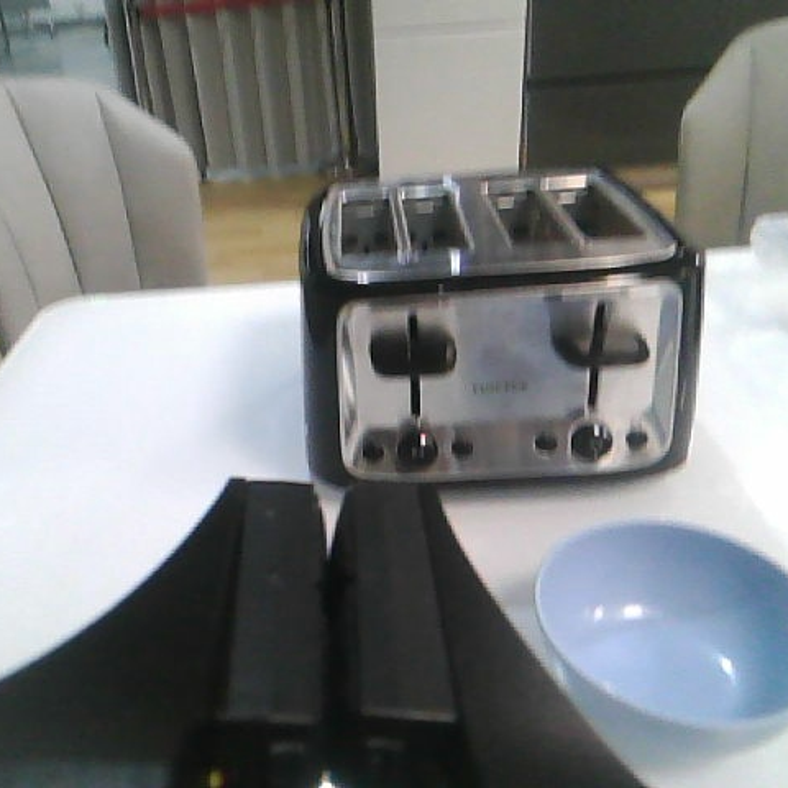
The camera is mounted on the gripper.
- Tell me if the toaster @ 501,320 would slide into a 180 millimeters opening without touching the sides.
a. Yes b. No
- b
